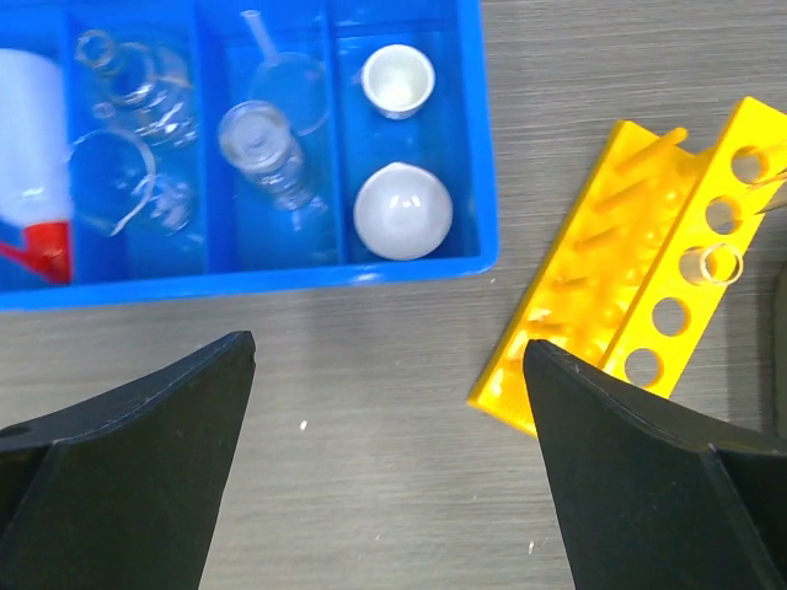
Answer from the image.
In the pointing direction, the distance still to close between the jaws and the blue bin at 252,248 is 16.8 cm.
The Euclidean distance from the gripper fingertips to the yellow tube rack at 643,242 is 24.7 cm.
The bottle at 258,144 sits 17.0 cm from the gripper's fingertips.
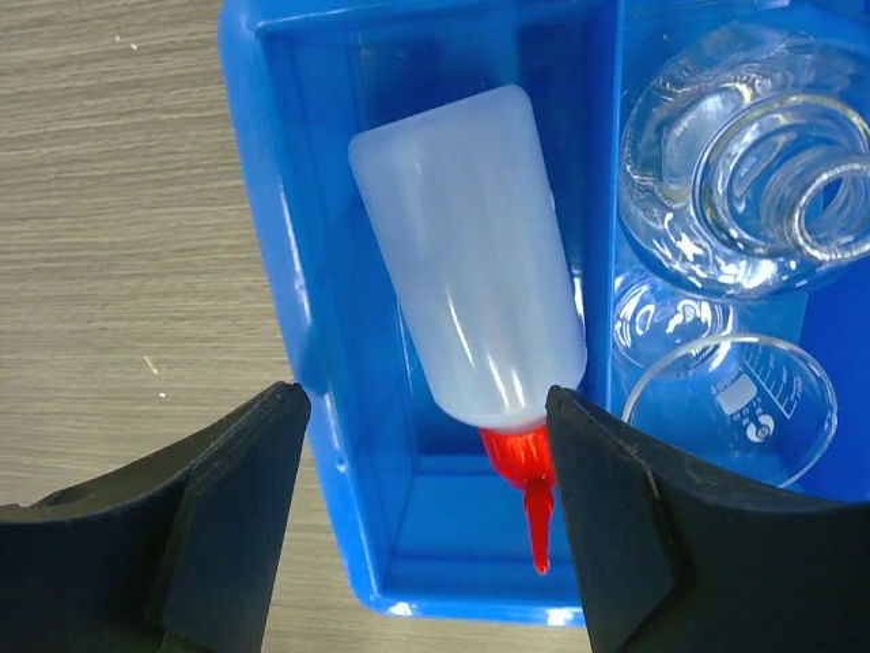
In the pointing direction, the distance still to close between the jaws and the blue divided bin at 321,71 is 7.3 cm.
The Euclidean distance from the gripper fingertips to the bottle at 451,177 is 6.1 cm.
